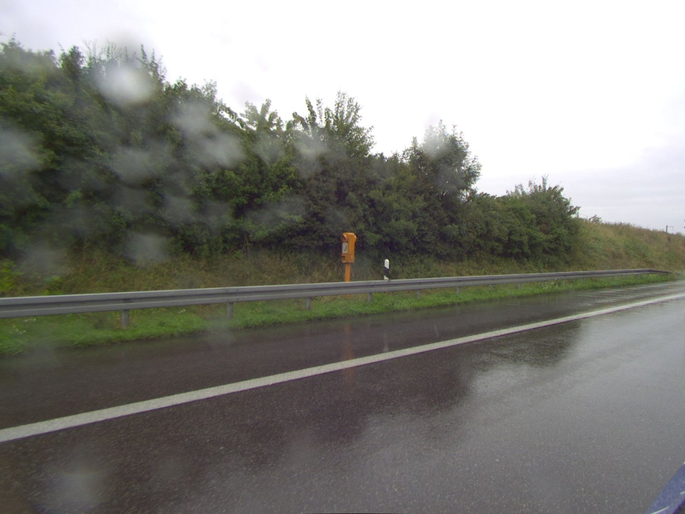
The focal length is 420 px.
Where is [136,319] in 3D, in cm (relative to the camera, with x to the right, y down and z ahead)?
(-436, 127, 919)

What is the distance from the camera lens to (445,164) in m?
19.3

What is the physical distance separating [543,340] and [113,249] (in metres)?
23.3

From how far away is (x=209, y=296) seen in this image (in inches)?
349

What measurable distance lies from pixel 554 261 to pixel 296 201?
17.4 meters

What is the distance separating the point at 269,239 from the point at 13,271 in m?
6.79

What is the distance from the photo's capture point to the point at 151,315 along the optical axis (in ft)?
33.6

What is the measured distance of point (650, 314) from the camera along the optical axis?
34.5ft

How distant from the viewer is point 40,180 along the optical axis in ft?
35.1

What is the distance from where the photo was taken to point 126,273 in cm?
1137

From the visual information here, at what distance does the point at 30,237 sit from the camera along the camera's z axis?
33.6 ft

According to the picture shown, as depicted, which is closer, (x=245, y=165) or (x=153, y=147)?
(x=153, y=147)

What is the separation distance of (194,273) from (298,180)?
184 inches

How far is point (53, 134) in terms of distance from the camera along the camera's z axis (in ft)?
35.4

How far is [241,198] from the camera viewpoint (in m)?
13.6

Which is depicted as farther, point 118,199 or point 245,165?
point 245,165

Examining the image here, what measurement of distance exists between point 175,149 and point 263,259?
4.24 meters

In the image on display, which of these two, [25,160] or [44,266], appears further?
[44,266]

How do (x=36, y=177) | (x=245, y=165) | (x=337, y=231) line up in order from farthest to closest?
(x=337, y=231), (x=245, y=165), (x=36, y=177)

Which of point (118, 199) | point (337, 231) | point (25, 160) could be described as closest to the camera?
point (25, 160)

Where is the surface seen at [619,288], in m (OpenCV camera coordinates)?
(14.20, 1.53, 21.30)

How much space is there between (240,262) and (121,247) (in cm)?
341

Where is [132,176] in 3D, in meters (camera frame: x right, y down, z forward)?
(-5.72, -2.13, 11.80)
